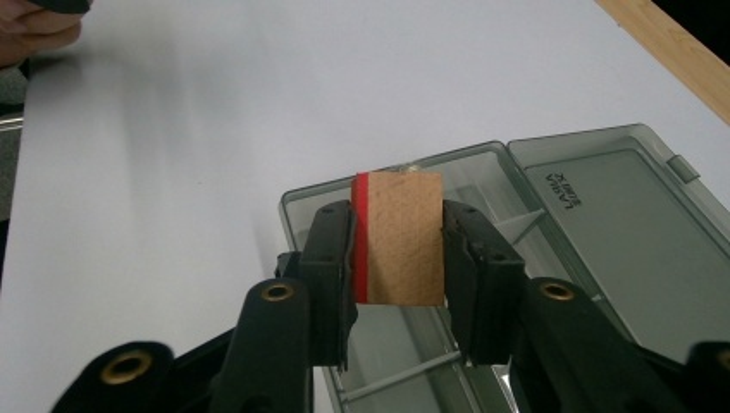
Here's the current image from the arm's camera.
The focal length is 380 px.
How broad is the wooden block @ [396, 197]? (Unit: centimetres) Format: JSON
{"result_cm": 1.9}
